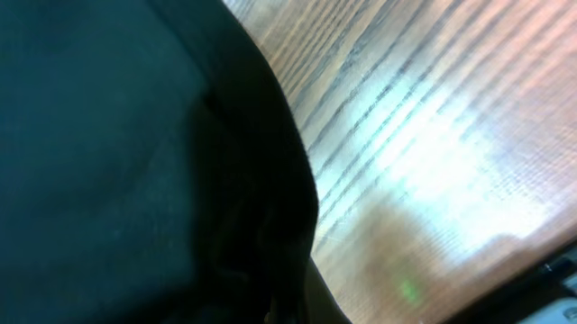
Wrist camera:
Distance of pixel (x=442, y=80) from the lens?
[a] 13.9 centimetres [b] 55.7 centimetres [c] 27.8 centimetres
a
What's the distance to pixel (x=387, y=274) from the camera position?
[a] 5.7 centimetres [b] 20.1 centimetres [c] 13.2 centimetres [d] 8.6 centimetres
b
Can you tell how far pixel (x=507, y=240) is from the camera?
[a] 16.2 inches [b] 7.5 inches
b
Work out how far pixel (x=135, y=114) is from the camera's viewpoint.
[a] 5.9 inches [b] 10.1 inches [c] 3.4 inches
a
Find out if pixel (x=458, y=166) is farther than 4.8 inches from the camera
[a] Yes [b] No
a
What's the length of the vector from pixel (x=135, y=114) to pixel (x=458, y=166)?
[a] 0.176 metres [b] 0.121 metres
a
